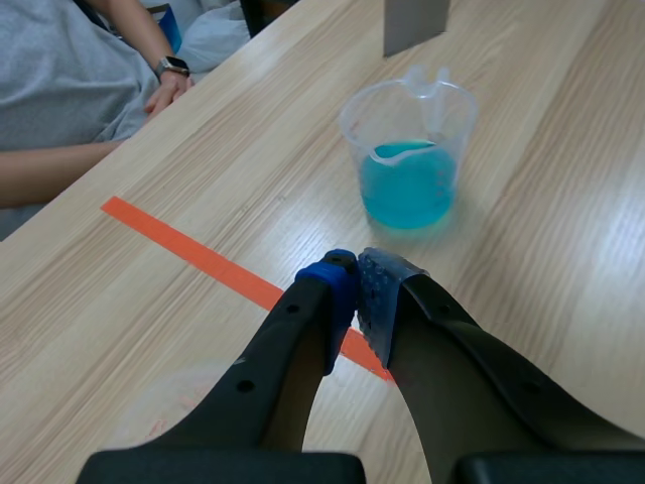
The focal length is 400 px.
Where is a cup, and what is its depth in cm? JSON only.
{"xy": [406, 126], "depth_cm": 32.7}
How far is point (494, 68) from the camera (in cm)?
42.9
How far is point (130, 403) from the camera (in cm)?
27.5
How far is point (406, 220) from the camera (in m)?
0.304
